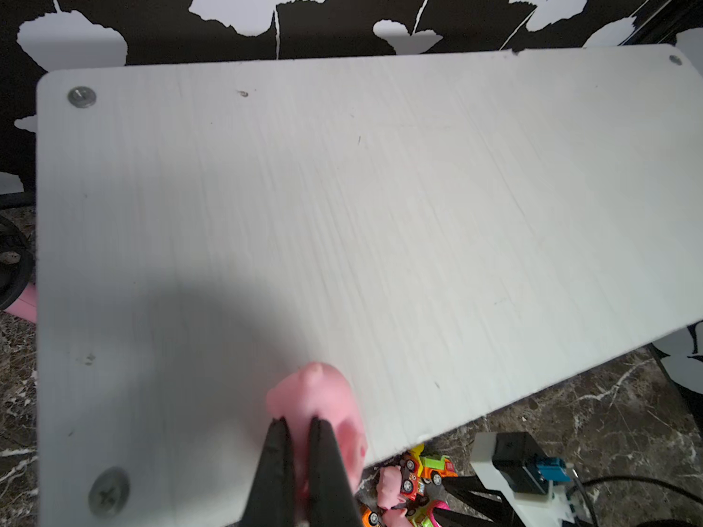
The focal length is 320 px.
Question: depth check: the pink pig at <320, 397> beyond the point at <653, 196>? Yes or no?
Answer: no

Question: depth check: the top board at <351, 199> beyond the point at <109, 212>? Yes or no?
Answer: yes

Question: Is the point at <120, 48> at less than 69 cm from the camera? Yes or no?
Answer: yes

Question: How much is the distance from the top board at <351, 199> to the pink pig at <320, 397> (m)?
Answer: around 0.098 m

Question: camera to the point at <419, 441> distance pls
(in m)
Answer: around 0.134 m

